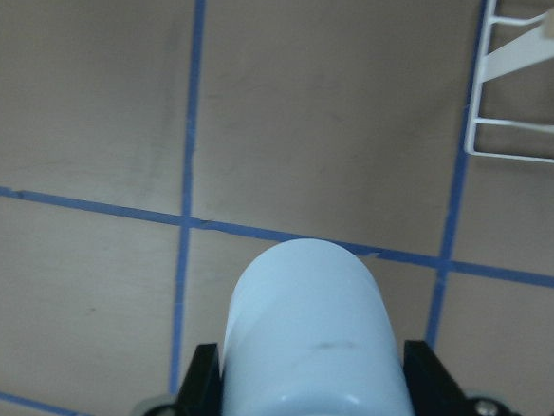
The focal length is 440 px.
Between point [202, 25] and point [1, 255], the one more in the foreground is point [202, 25].
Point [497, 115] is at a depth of 35 cm.
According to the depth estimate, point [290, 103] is 39 cm from the camera.
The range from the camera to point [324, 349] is 12 cm.
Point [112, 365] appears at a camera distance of 47 cm.
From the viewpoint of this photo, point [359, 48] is 37 cm away.
